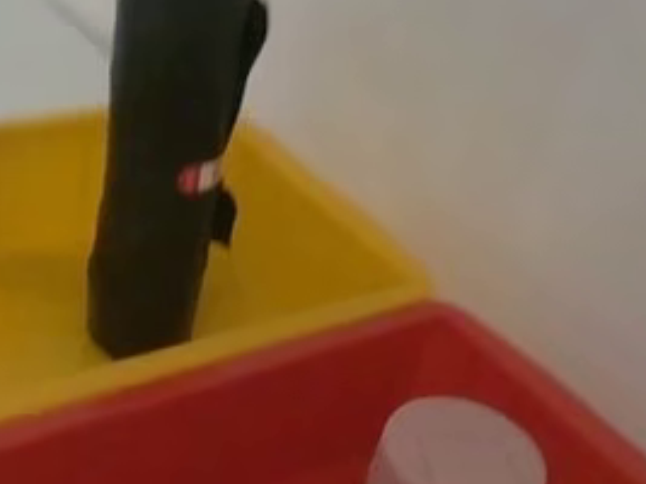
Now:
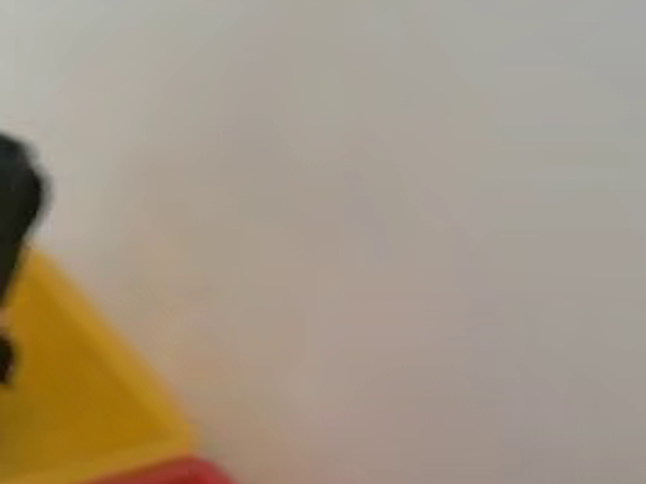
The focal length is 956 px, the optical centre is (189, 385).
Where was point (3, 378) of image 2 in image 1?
[222, 235]
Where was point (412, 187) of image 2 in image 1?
out of view
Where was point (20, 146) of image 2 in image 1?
out of view
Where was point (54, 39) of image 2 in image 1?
out of view
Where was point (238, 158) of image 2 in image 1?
out of view
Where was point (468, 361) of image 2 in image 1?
out of view
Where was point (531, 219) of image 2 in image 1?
out of view
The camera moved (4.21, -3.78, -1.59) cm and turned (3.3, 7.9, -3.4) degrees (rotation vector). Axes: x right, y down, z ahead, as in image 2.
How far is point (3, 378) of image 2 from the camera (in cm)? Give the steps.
Match in image 1: (222, 235)
Lens distortion: small
Corrected for the turn = (222, 235) rotated by (-3.3, -7.9, 3.4) degrees = (97, 289)
Shift in x = 97 - 3 = 94 px
Pixels from centre = 97 - 189 = -92 px
Depth = (focal length × move right - pixels from centre × move ahead) / shift = (956 × 4.21 - (-92) × (-1.59)) / 94 = (4024.76 - 146.28) / 94 = 3878.48 / 94 = 41.3 cm
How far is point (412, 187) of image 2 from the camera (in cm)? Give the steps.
Match in image 1: out of view, so can't triangulate
Estimated depth ≈ 37.5 cm
